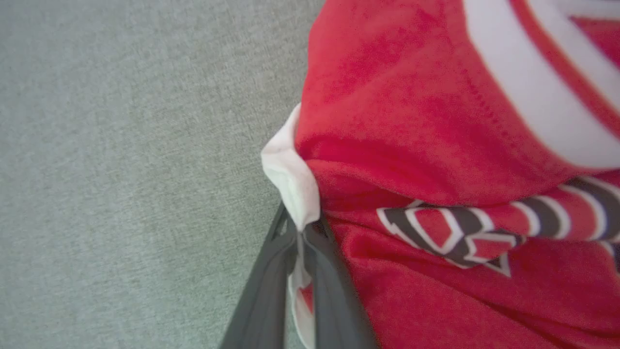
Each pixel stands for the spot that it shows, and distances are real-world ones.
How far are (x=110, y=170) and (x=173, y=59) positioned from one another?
6.5cm

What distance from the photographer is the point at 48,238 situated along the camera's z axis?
0.123 metres

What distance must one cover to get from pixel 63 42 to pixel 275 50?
12.5cm

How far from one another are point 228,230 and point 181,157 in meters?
0.043

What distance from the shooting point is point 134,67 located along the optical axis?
0.120 m

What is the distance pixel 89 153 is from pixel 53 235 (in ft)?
0.168

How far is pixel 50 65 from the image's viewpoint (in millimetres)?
126

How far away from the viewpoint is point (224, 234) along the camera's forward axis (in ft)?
0.357

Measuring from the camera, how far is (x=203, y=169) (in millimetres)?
114

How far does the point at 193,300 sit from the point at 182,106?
93 millimetres

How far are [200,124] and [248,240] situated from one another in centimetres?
6.1

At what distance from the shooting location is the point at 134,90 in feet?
0.391

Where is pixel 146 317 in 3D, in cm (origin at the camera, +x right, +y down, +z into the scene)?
(-7.9, 7.2, 11.1)

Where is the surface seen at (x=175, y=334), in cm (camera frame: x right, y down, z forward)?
(-6.3, 7.8, 10.9)

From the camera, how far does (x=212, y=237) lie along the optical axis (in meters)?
0.110

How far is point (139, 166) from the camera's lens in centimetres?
11.8

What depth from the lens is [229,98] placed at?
11.6 centimetres

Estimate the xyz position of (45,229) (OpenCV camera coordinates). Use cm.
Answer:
(-14.5, 3.3, 12.3)
